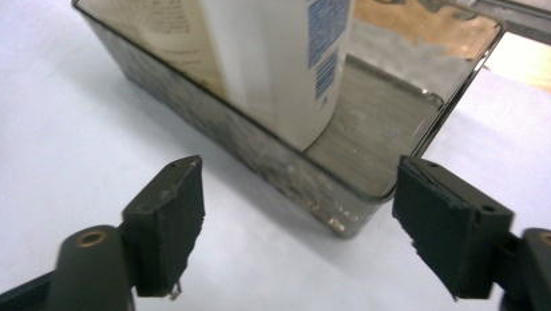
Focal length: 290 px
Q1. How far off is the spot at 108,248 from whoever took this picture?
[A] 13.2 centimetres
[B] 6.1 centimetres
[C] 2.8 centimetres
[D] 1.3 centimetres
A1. B

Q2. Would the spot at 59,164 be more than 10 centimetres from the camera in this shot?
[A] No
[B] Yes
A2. B

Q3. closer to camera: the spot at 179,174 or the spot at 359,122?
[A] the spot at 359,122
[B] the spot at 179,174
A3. B

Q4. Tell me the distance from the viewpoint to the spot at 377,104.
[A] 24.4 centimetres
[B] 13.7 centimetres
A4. A

